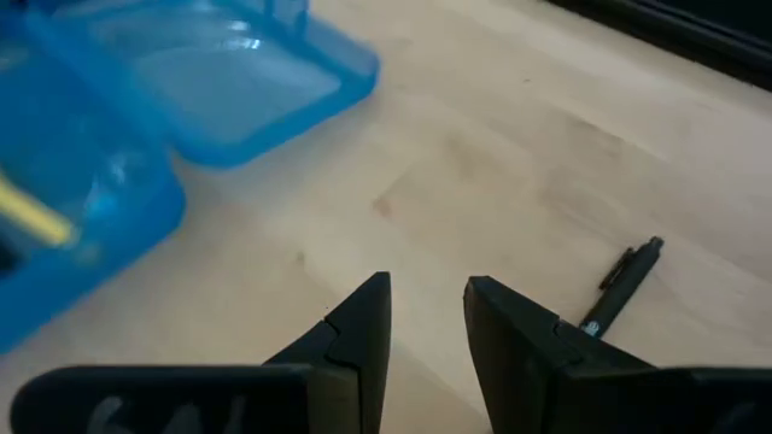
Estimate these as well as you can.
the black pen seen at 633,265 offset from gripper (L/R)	right: 0.107 meters
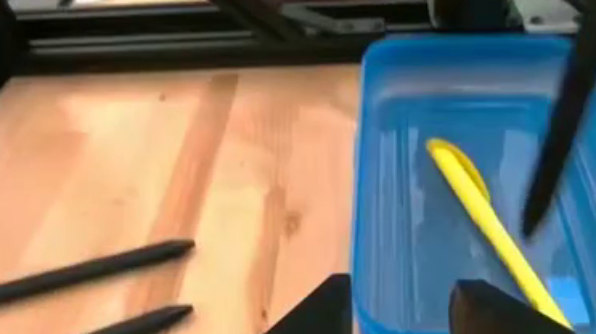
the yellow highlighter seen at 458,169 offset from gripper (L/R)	right: 0.050 meters
